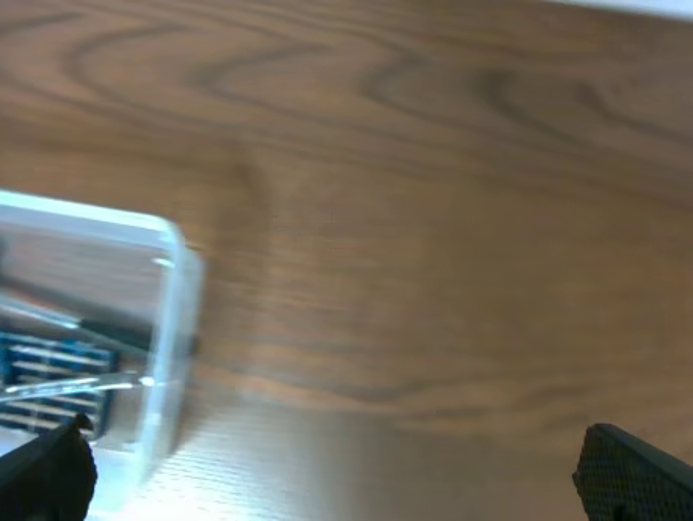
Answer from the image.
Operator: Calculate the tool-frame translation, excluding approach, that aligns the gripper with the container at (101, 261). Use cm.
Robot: left: 18.2cm / down: 8.0cm
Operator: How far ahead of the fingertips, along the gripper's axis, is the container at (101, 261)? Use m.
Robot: ~0.295m
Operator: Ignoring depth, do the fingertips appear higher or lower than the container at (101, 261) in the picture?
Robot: lower
